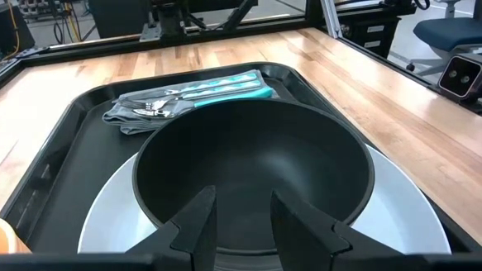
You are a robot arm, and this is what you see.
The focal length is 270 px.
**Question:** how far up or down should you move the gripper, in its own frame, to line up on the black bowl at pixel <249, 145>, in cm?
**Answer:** 2.4 centimetres down

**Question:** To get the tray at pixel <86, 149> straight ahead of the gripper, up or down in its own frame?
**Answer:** down

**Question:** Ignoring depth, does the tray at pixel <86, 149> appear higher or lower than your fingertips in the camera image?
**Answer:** higher

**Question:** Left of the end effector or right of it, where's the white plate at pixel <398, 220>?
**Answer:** right

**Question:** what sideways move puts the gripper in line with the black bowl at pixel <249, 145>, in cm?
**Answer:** 1.6 centimetres to the right

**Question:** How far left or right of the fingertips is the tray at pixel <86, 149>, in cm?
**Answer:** 18.5 centimetres to the left

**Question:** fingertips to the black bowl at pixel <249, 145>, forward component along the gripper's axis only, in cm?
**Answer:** 13.6 centimetres

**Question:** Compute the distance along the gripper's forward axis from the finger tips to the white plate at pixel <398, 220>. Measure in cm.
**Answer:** 7.2 centimetres

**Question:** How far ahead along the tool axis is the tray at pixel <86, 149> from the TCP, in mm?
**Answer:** 230 millimetres

